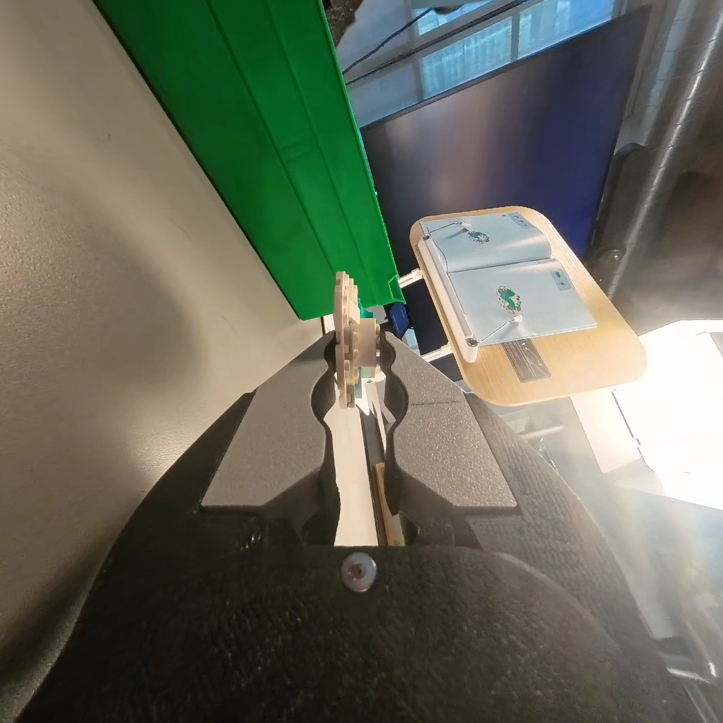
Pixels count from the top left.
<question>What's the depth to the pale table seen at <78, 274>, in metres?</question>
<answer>Maybe 0.098 metres.</answer>
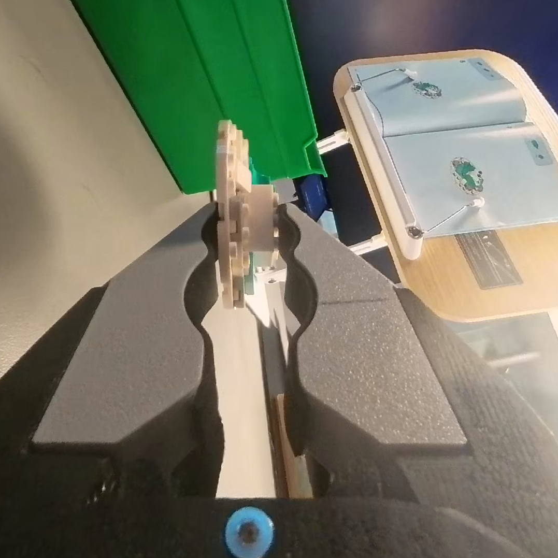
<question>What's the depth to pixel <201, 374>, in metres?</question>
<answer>Maybe 0.076 metres.</answer>
